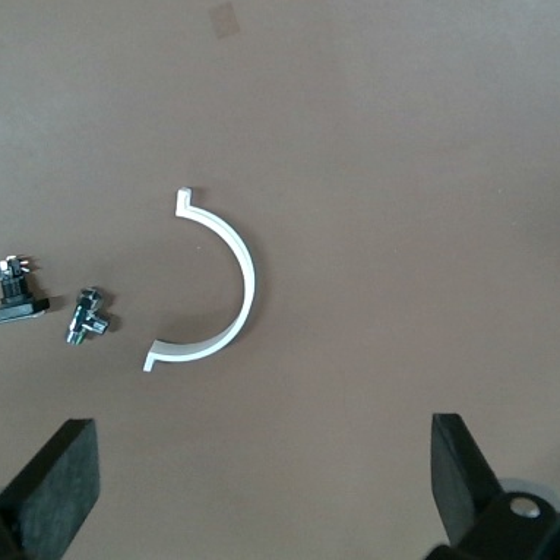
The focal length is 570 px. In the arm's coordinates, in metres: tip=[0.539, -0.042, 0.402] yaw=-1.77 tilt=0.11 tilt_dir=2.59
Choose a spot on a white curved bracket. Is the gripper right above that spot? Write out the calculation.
White curved bracket: pixel (163, 351)
Spot straight below the gripper: (307, 201)
Error right in the image ≈ -0.149 m
Error up in the image ≈ -0.150 m
Image right, in the arm's axes = (cos(yaw), sin(yaw)) = (cos(-1.77), sin(-1.77)) = (-0.198, -0.980)
Image up, in the arm's axes = (-sin(yaw), cos(yaw)) = (0.980, -0.198)
Move = error right × image right + error up × image up = -0.149 × (-0.198, -0.980) + (-0.150) × (0.980, -0.198) = (-0.117, 0.176) m
New position = tip + move = (0.539, -0.042) + (-0.117, 0.176) = (0.422, 0.134) m
Length of the move = √((-0.117)² + 0.176²) = 0.211 m
Lined up (within 0.02 m)? 0.211 ≥ 0.02, so no
